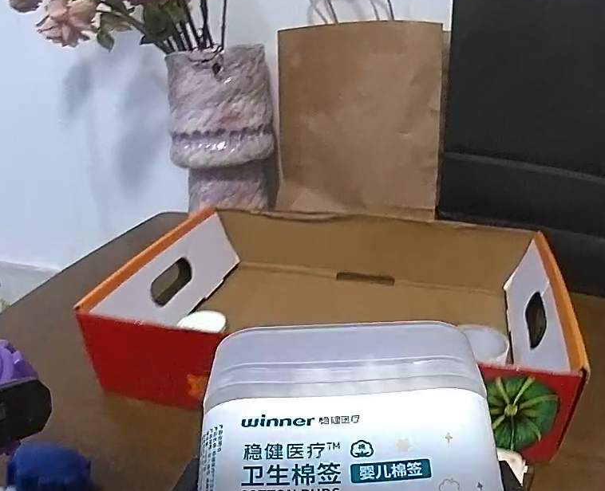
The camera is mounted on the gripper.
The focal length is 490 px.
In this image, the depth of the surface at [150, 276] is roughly 393 mm.
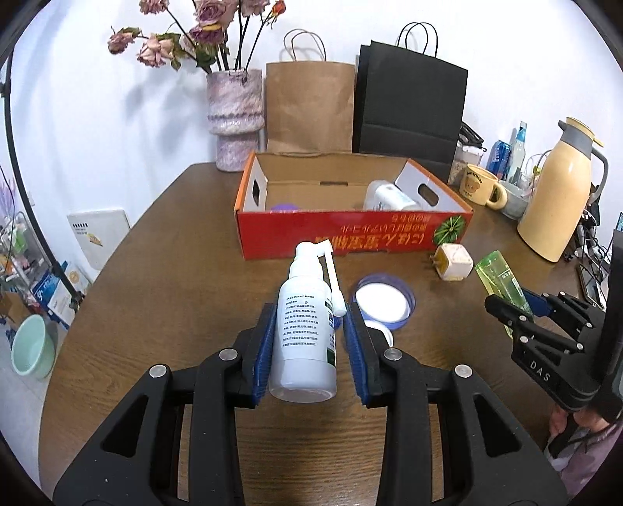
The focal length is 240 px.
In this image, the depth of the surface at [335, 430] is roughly 145 mm.
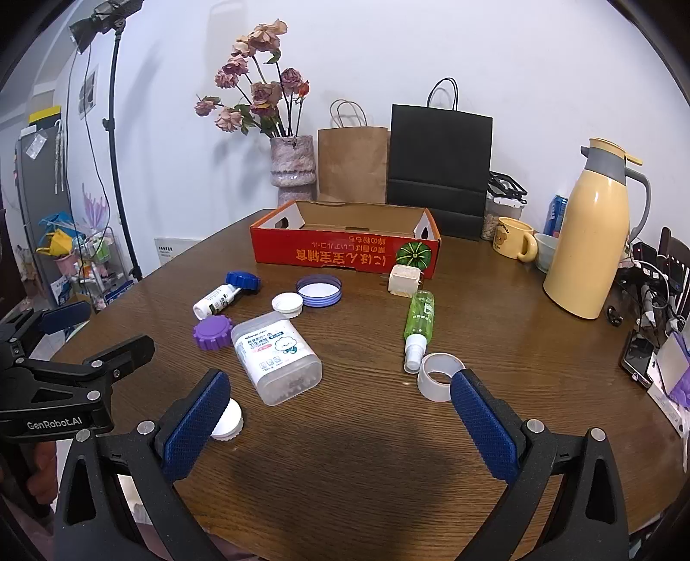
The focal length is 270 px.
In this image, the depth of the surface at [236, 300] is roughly 374 mm.
